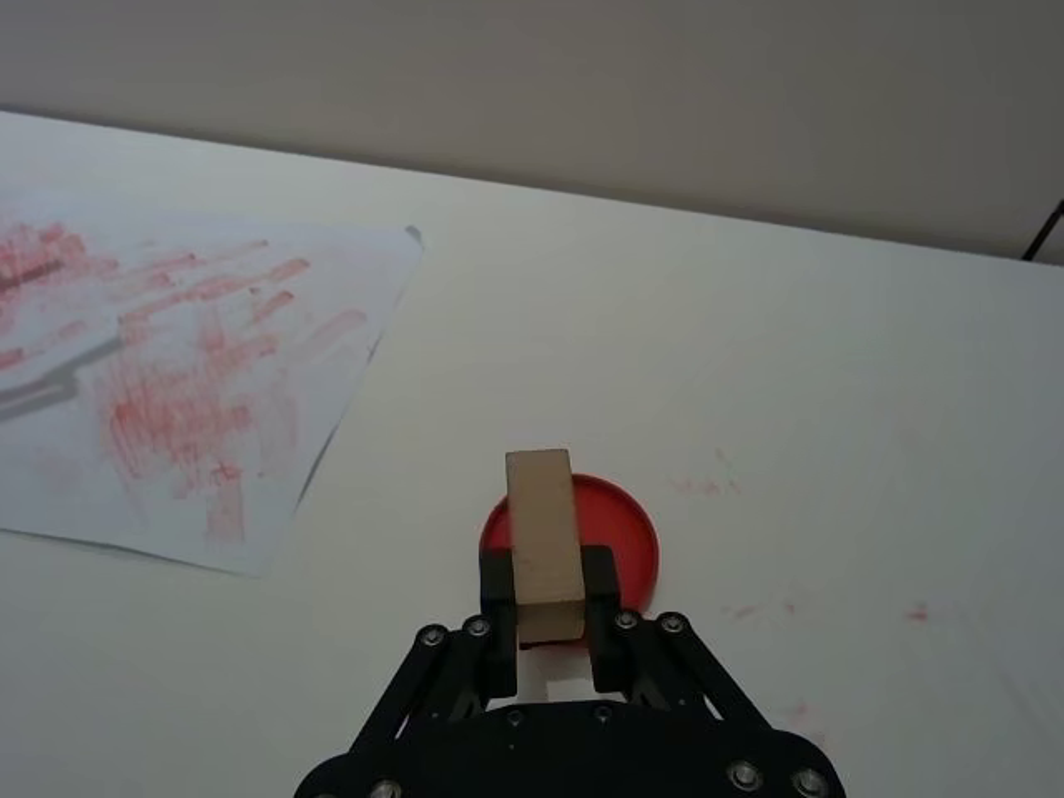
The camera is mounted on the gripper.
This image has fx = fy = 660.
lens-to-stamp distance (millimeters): 170
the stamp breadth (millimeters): 18
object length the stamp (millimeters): 50
